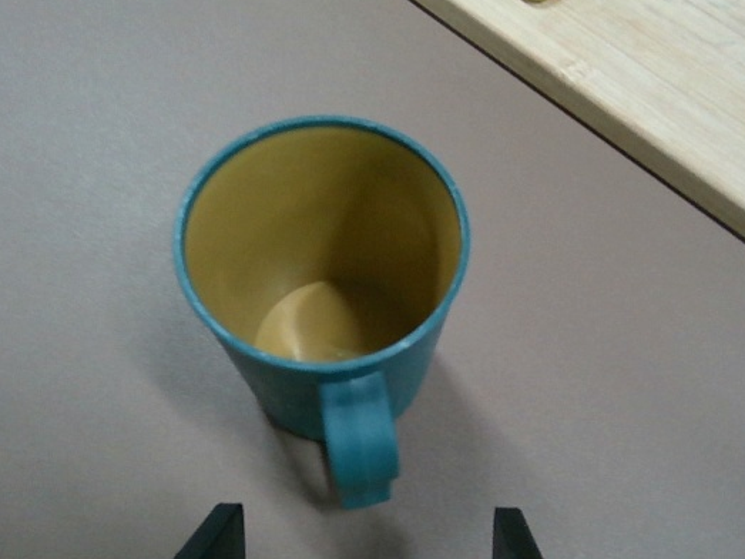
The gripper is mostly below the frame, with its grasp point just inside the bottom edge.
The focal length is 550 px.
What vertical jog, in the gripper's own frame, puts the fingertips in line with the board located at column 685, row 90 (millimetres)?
186 mm up

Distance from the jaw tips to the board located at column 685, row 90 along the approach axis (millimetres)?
154 mm

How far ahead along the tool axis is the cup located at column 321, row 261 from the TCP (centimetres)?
8.2 cm

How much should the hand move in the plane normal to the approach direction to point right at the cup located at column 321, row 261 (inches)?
1.0 in to the left, then 3.5 in up

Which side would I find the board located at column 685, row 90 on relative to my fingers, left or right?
right

